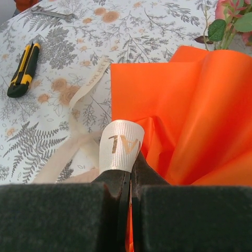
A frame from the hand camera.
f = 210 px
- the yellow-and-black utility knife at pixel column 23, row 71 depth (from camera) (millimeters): 415
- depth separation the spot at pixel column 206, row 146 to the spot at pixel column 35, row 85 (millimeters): 214
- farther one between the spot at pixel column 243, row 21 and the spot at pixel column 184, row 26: spot at pixel column 184, row 26
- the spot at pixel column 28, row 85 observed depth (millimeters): 406
